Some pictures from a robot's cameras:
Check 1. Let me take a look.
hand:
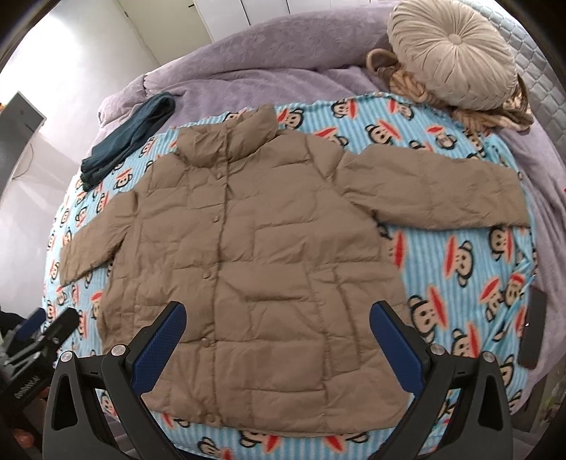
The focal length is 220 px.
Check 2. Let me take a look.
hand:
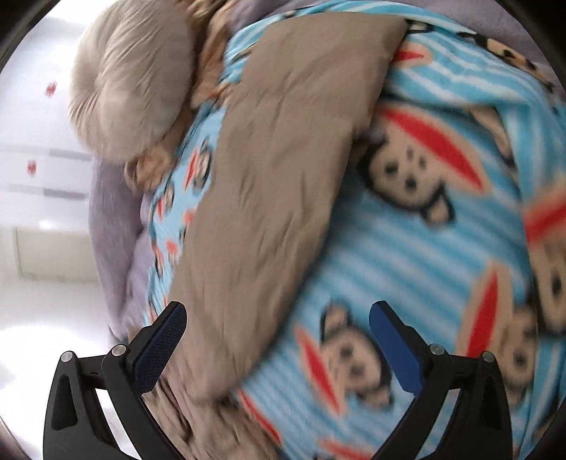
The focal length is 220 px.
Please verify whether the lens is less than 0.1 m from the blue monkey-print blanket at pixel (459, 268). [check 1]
No
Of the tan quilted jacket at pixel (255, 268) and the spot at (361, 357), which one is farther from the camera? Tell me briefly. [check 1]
I think the tan quilted jacket at pixel (255, 268).
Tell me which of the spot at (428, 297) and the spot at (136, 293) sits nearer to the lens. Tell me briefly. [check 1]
It's the spot at (428, 297).
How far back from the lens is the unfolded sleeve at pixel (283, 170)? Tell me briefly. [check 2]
The camera is 0.135 m from the unfolded sleeve at pixel (283, 170).
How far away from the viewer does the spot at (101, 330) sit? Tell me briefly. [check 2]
1.675 m from the camera.
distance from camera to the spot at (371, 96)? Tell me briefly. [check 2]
Depth: 0.094 m.
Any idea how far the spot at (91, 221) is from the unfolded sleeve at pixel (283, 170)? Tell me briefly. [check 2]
roughly 0.651 m
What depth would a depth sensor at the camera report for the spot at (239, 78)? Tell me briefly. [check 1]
The spot at (239, 78) sits about 0.592 m away.
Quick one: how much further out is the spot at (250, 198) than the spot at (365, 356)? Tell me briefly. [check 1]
Around 0.139 m, I think.
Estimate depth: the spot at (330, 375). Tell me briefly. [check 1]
Depth: 0.236 m.
